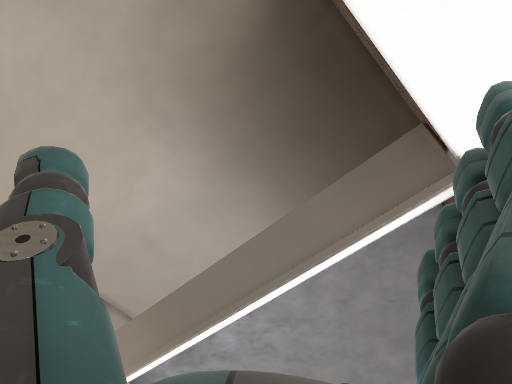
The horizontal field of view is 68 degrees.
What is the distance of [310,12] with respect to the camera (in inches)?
43.46

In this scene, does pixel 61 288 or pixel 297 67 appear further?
pixel 297 67

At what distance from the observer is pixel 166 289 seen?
1771 millimetres

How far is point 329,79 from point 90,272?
1.184 metres

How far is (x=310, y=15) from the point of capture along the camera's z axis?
1.108m

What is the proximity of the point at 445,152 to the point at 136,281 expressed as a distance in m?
1.620

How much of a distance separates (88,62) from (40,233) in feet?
4.179

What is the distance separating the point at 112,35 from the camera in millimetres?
1168

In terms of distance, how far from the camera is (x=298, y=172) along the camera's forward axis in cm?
139.5

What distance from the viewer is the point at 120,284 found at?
1769 millimetres

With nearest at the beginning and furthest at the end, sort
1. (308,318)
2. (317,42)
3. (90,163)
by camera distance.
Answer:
(308,318) < (317,42) < (90,163)

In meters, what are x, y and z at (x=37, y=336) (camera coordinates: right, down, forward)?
(-0.049, 0.032, 0.084)

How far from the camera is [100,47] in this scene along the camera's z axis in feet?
3.901

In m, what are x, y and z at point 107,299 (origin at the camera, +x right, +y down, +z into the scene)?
(-0.715, 0.518, 1.831)

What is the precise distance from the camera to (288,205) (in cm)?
147.7

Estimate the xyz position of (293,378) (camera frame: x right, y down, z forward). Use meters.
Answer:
(0.004, 0.021, 0.042)

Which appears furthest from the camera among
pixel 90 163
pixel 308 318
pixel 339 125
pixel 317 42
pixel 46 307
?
pixel 90 163

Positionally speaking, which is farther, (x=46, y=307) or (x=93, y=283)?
(x=93, y=283)

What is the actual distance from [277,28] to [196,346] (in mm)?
901

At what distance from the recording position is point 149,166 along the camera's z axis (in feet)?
4.641

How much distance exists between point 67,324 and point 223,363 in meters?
0.696

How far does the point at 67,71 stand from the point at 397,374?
1258 mm

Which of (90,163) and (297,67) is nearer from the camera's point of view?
(297,67)
